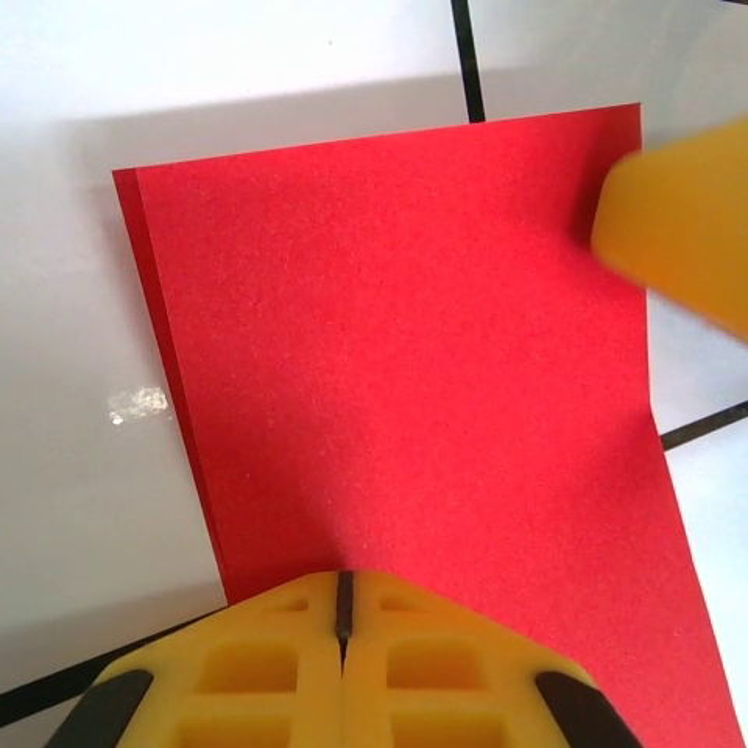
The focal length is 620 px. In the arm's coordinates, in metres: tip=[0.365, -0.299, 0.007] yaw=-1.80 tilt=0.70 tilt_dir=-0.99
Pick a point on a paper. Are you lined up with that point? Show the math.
Paper: at (415, 343)
Where the gripper would land if lowered vertically: (335, 597)
Offset right in the picture ≈ 0.010 m
Offset up in the picture ≈ 0.039 m
Picture right, in the arm's axes = (cos(yaw), sin(yaw)) = (cos(-1.80), sin(-1.80)) = (-0.227, -0.974)
Picture up, in the arm's axes = (-sin(yaw), cos(yaw)) = (0.974, -0.227)
Move = offset right * picture right + offset up * picture up = 0.010 * (-0.227, -0.974) + 0.039 * (0.974, -0.227) = (0.036, -0.019) m
Target = tip + move = (0.365, -0.299) + (0.036, -0.019) = (0.401, -0.318) m
Distance to move = sqrt(0.036^2 + (-0.019)^2) = 0.041 m
Lined up (within 0.02 m)? 0.041 >= 0.02, so no
